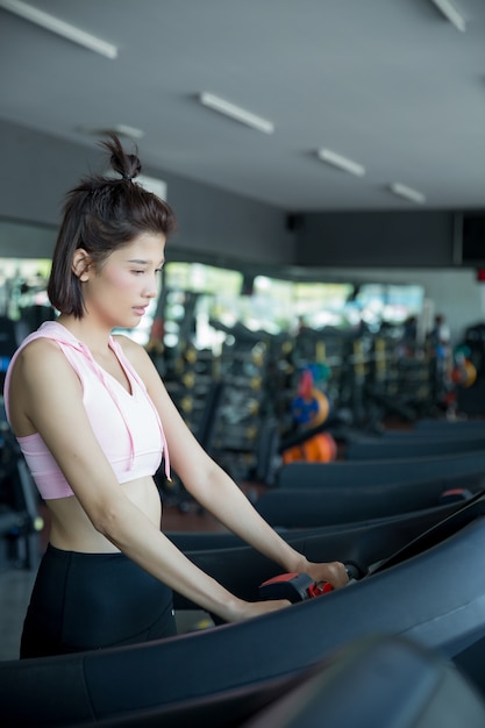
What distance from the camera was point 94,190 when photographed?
1.48 metres

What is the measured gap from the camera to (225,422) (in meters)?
7.82

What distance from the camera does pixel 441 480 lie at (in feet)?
7.89

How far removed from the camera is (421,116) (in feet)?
20.3

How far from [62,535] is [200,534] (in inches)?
28.1

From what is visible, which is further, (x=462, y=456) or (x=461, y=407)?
(x=461, y=407)

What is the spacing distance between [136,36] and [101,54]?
33cm

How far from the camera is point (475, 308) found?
651 inches

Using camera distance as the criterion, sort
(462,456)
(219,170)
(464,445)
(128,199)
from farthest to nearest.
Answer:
(219,170), (464,445), (462,456), (128,199)

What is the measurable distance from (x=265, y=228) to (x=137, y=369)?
369 inches

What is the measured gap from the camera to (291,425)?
8547 millimetres

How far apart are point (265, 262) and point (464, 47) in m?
6.34

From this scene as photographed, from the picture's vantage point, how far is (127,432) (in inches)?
57.2

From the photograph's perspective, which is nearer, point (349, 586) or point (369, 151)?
point (349, 586)

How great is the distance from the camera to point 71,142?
7.54 meters

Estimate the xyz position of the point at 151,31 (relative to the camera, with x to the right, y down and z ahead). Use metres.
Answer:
(-0.45, -1.63, 4.60)

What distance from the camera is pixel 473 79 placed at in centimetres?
525

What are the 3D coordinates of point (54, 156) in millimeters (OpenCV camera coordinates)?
(-1471, -1621, 7312)

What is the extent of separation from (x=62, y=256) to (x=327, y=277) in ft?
37.3

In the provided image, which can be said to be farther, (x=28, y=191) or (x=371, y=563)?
(x=28, y=191)

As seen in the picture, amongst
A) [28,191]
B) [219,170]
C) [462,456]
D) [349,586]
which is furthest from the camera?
[219,170]

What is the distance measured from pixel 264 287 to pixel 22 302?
4900 millimetres

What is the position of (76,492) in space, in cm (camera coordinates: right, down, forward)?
(-24, 18, 133)
